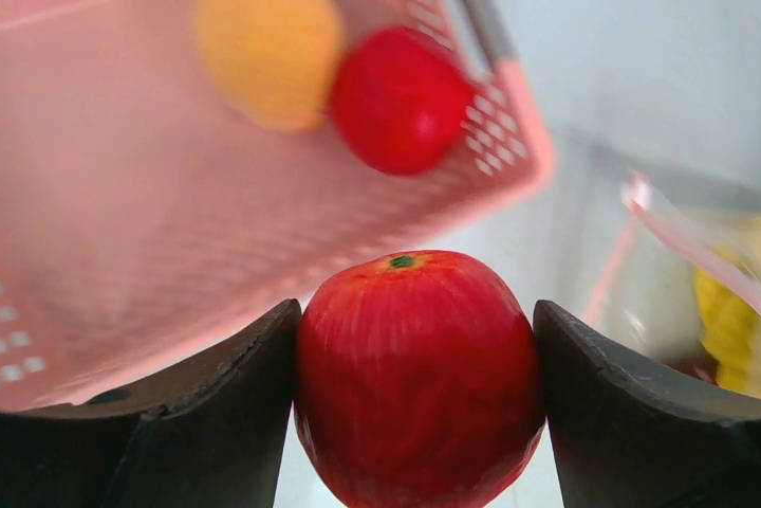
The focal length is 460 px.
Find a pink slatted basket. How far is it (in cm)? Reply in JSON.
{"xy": [169, 216], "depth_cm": 26.2}
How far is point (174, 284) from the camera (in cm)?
26.2
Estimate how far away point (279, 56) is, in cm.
21.9
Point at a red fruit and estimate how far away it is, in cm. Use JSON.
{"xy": [421, 410], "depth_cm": 9.8}
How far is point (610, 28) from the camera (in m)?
0.329
